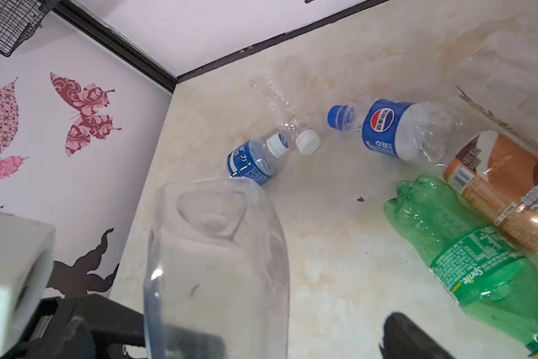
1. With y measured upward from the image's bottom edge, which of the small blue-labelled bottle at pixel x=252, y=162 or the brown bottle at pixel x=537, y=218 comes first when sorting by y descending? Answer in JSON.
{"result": "the small blue-labelled bottle"}
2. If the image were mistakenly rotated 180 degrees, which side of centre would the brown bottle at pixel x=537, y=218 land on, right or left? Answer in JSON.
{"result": "left"}
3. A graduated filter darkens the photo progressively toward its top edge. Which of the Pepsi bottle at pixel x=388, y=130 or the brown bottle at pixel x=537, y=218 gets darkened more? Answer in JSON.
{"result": "the Pepsi bottle"}
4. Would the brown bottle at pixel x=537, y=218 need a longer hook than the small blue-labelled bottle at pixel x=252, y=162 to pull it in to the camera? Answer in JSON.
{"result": "no"}
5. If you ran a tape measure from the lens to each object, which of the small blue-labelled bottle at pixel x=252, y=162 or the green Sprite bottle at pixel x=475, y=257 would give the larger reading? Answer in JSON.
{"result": "the small blue-labelled bottle"}
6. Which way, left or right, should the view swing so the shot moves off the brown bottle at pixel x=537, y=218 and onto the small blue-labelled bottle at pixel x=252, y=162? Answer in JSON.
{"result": "left"}
